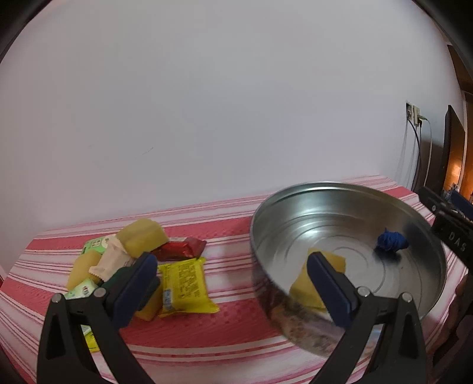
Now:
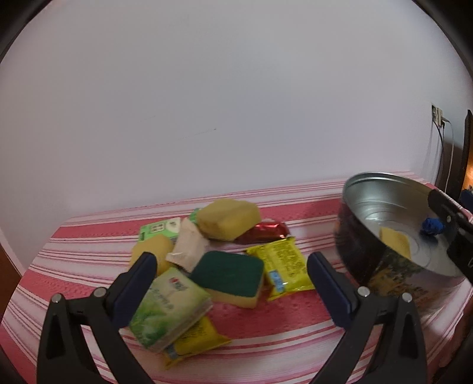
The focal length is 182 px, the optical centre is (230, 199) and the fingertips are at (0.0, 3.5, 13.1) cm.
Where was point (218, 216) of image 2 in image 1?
[126, 236]
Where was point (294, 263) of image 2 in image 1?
[190, 284]
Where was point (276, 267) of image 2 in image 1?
[171, 286]
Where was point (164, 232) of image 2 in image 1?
[98, 248]
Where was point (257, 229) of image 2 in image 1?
[166, 248]
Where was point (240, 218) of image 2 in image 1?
[143, 238]
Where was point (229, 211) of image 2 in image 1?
[137, 232]
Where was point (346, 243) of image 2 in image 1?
[254, 267]
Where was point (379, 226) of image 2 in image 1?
[312, 245]
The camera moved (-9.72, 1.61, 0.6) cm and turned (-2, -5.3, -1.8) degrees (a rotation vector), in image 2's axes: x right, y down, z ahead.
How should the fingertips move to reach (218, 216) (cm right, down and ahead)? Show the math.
In image 1: (126, 236)
Lens distortion: too large to triangulate
Estimated depth ≈ 20.8 cm
Right of the camera ≈ -1.4 cm
Down from the camera ≈ 2.1 cm
From the fingertips = (right, down, depth) − fingertips = (-1.4, 2.1, 20.8) − (0.0, 3.5, 13.1) = (-1.4, -1.4, 7.7) cm
Between the fingers? no
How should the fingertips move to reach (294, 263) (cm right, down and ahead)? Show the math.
In image 1: (190, 284)
Lens distortion: too large to triangulate
Estimated depth ≈ 18.1 cm
Right of the camera ≈ 6.9 cm
Down from the camera ≈ 7.0 cm
From the fingertips = (right, down, depth) − fingertips = (6.9, 7.0, 18.1) − (0.0, 3.5, 13.1) = (6.9, 3.5, 5.0) cm
Between the fingers? no
